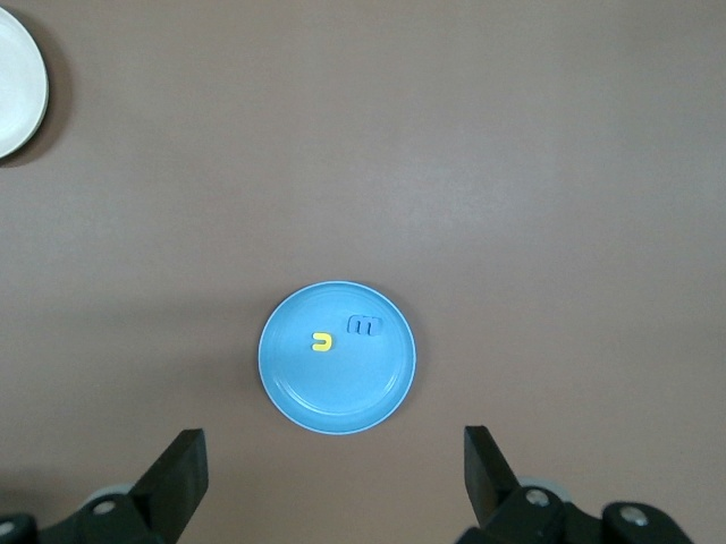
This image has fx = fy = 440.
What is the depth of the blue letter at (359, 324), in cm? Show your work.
Physical size ~ 4.2 cm
Edges: (347, 323), (380, 327)
Size in the image = sqrt((380 - 347)**2 + (327 - 323)**2) = 33 px
Depth = focal length * physical size / size in the image = 440 * 4.2 / 33 = 56.0 cm
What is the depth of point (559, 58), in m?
0.55
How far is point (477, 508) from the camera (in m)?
0.13
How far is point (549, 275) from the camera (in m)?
0.57
